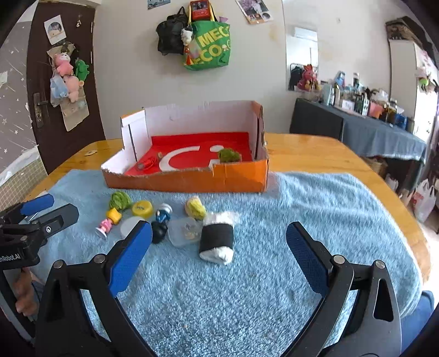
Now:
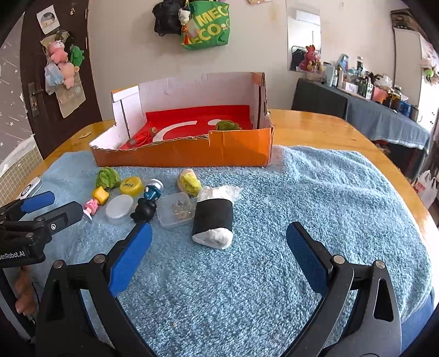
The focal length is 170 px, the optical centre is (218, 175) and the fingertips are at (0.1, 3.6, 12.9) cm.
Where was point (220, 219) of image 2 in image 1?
[222, 239]
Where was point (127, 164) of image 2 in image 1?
[137, 188]
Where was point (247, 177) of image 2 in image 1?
[245, 203]
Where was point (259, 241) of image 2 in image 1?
[255, 257]
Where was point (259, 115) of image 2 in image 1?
[257, 145]
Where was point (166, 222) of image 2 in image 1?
[176, 241]
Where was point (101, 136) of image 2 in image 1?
[111, 159]
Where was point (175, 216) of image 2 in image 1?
[184, 237]
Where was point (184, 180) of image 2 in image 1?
[191, 206]
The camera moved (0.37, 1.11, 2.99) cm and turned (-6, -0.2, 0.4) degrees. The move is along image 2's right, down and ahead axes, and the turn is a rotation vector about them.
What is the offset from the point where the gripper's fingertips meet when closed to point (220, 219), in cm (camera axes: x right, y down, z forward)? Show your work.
In image 1: (222, 239)
Lens distortion: small
Corrected for the turn = (222, 239) rotated by (6, 0.2, -0.4) degrees = (223, 219)
Disparity in x = 223 - 220 = 3 px, too small to triangulate
Depth ≈ 13.4 cm
Right of the camera = (x - centre x) × depth / focal length = (220 - 218) × 13.4 / 170 = 0.2 cm
Down from the camera = (y - centre y) × depth / focal length = (219 - 175) × 13.4 / 170 = 3.5 cm
Offset = (right, down, depth) - fingertips = (0.2, 3.5, 13.4) - (0.1, 3.6, 12.9) = (0.1, -0.1, 0.5) cm
Between the fingers? yes
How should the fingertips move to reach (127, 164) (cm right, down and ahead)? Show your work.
In image 1: (137, 188)
Lens distortion: too large to triangulate
Depth ≈ 22.4 cm
Right of the camera ≈ -13.4 cm
Down from the camera ≈ -1.5 cm
Offset = (right, down, depth) - fingertips = (-13.4, -1.5, 22.4) - (0.1, 3.6, 12.9) = (-13.5, -5.1, 9.5) cm
Between the fingers? no
